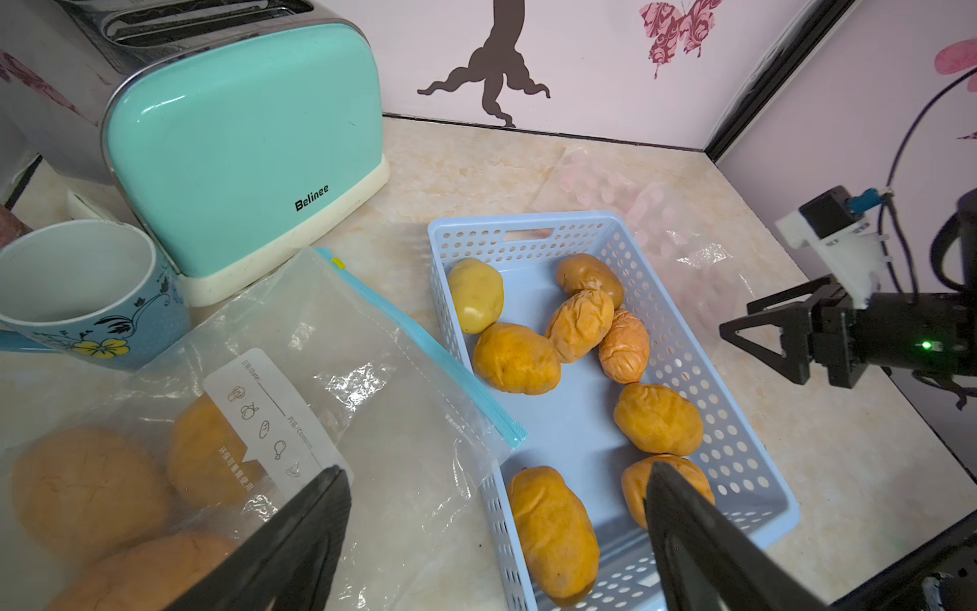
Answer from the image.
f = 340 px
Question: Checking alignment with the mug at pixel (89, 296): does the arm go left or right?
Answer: left

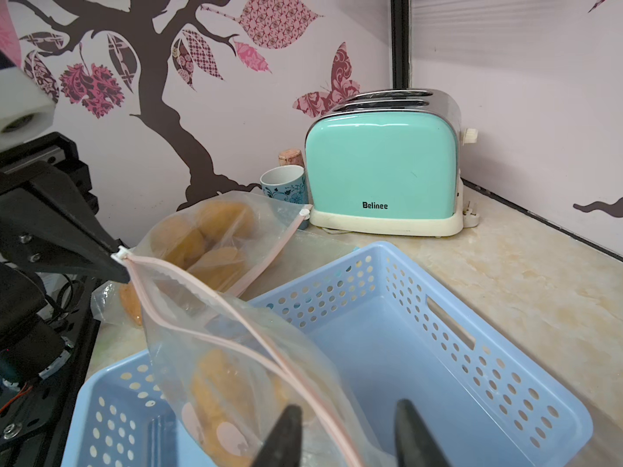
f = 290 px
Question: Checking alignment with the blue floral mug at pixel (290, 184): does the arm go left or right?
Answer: left

